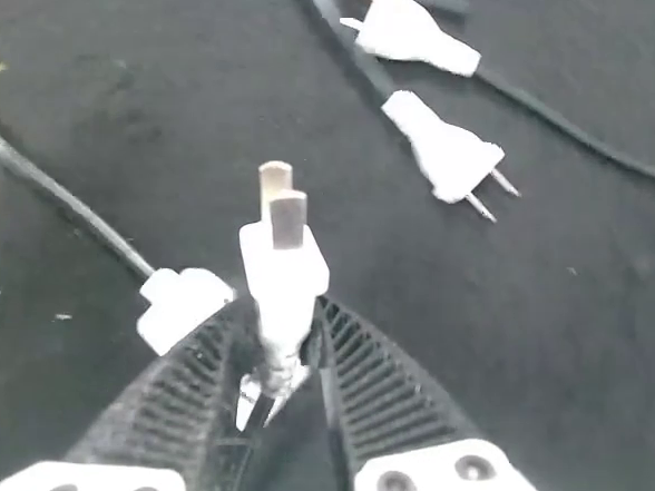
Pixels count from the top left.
The distance between the lens and the loose plug @ (x=445, y=154) is 0.173 m.
The distance between the lens and point (x=80, y=212) is 0.168 m.
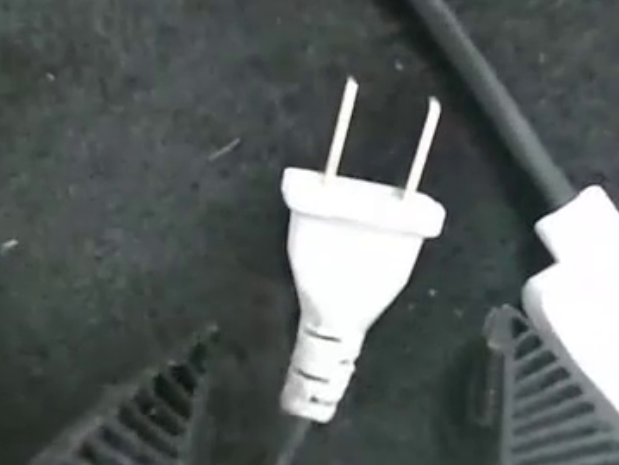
The distance between the lens and the white two-prong plug @ (x=356, y=241) is 0.114 m.
The distance between the lens and point (x=587, y=193) is 0.117 m.
